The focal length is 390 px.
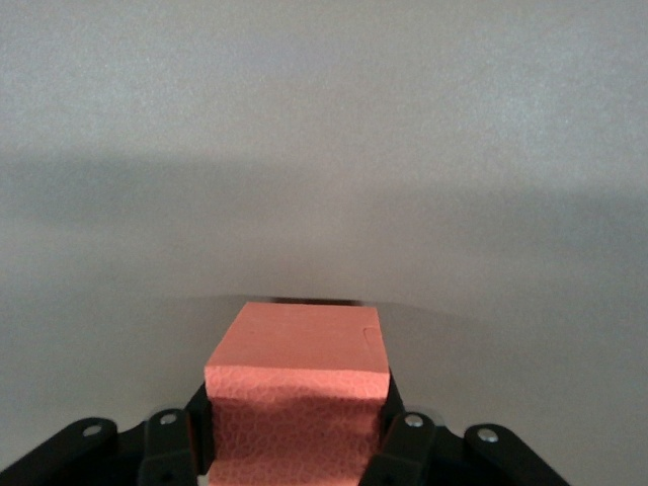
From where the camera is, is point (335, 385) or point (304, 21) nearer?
point (335, 385)

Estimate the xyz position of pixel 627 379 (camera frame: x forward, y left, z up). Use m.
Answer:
(0.196, -0.151, -0.066)

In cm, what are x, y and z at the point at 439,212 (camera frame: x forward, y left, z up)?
(18.0, -5.2, 1.6)

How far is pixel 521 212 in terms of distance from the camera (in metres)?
0.178

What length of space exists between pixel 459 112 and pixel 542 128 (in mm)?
37

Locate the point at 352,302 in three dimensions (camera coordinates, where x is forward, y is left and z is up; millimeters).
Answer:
(193, -13, -27)

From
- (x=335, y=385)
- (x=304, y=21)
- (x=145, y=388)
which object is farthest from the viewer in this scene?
(x=145, y=388)

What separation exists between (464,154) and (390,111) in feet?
0.124

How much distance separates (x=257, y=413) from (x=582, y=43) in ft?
0.625

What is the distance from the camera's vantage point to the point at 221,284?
0.635 feet

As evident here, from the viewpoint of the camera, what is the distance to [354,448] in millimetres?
128

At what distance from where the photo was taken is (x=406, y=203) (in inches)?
7.06

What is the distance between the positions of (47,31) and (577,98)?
229 mm

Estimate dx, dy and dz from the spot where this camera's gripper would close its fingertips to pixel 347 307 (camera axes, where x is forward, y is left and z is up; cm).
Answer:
(1.7, -2.0, 3.5)

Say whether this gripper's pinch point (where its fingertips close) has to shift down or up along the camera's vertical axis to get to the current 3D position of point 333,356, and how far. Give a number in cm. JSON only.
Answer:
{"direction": "up", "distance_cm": 2.5}

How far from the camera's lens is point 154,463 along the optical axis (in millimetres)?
87

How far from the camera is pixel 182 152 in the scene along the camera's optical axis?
17.8 cm

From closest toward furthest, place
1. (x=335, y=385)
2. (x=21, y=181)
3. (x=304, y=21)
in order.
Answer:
1. (x=335, y=385)
2. (x=304, y=21)
3. (x=21, y=181)

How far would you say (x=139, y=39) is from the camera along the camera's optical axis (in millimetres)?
168

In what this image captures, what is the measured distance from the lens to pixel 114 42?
0.168 m

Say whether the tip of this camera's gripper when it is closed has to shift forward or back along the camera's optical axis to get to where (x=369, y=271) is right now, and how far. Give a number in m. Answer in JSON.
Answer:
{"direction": "forward", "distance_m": 0.024}

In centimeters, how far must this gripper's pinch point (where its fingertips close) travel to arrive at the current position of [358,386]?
4.9

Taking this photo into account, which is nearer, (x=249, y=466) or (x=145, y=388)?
(x=249, y=466)

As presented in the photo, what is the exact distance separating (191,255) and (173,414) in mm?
90

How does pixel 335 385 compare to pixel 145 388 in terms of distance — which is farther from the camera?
pixel 145 388

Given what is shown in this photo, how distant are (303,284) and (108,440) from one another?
105mm

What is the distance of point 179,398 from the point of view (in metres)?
0.211
